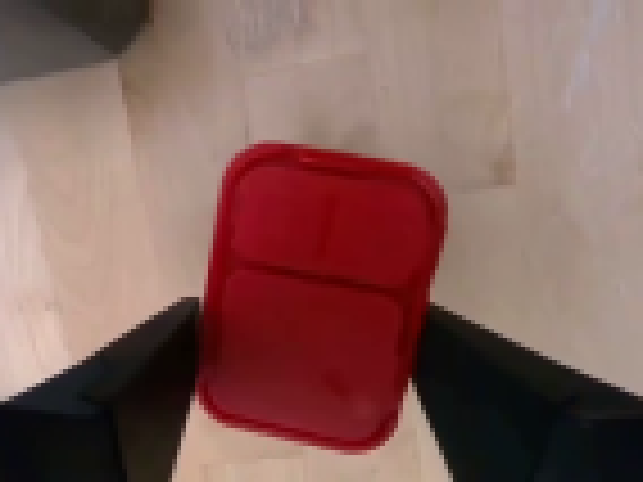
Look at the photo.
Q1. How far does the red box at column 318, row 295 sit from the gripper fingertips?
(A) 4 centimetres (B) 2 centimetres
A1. B

